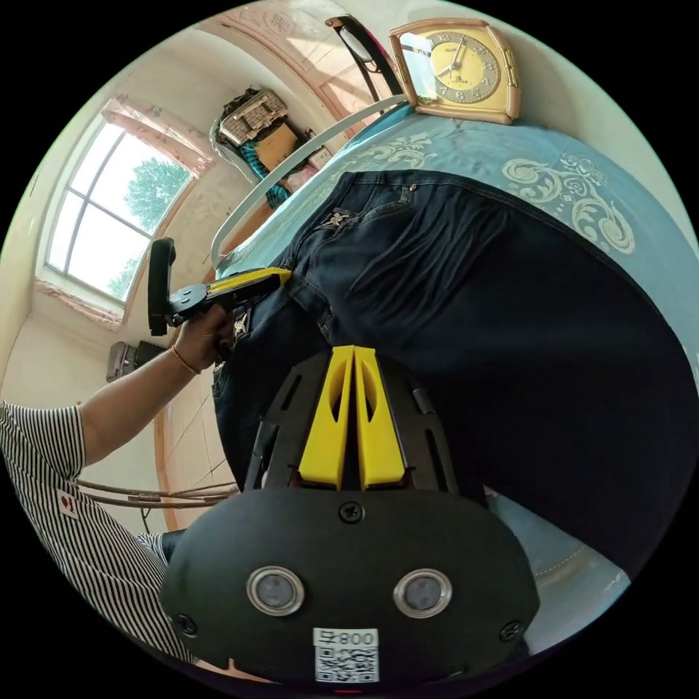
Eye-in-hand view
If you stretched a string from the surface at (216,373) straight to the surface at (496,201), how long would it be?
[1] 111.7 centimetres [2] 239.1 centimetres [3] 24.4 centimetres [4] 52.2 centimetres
[4] 52.2 centimetres
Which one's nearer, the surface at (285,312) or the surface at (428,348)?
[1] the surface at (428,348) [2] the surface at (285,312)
[1] the surface at (428,348)
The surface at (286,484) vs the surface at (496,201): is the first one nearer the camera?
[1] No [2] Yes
[2] Yes
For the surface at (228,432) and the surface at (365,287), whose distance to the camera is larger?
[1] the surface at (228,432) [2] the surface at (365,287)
[1] the surface at (228,432)
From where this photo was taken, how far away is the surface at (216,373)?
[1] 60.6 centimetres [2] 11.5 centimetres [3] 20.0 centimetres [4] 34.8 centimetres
[4] 34.8 centimetres
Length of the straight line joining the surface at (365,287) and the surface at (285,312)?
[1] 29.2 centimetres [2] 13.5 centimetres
[2] 13.5 centimetres
